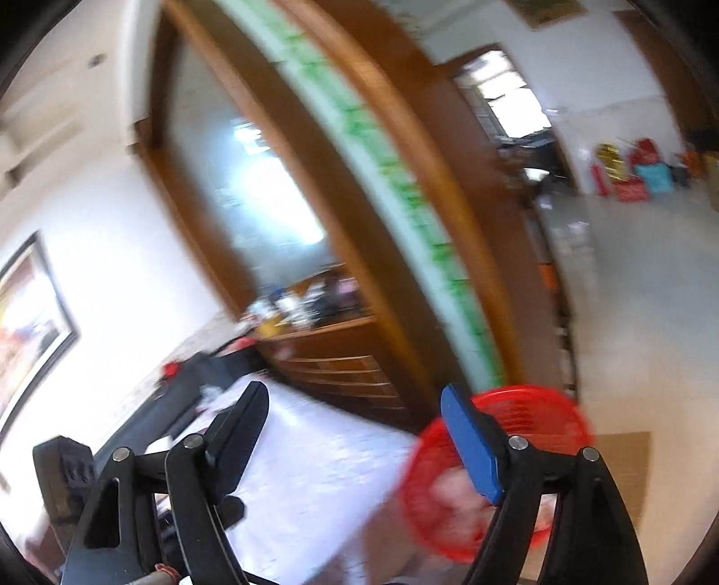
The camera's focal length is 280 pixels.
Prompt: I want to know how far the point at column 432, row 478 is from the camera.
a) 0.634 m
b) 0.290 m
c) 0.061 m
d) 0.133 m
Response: b

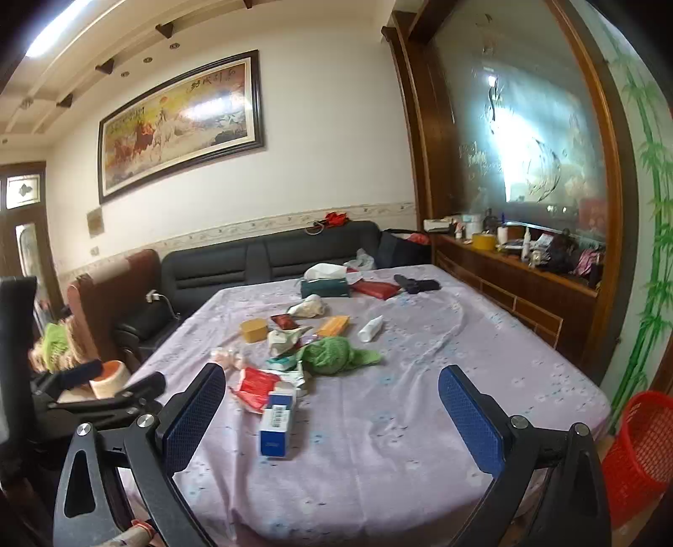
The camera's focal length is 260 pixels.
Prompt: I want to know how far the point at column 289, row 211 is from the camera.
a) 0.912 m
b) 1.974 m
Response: b

